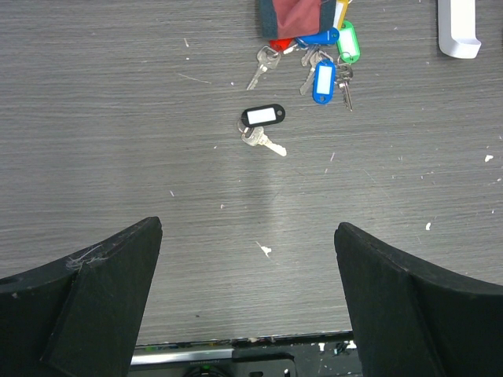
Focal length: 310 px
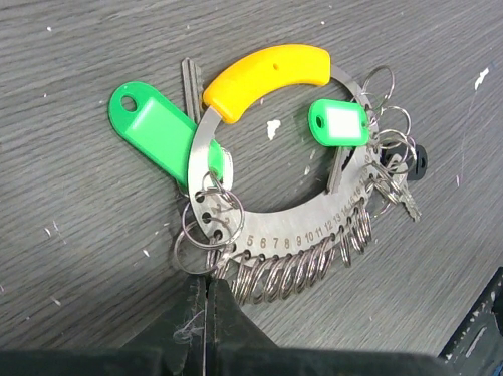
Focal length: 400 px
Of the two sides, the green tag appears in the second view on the left.
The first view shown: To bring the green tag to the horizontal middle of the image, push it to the left.
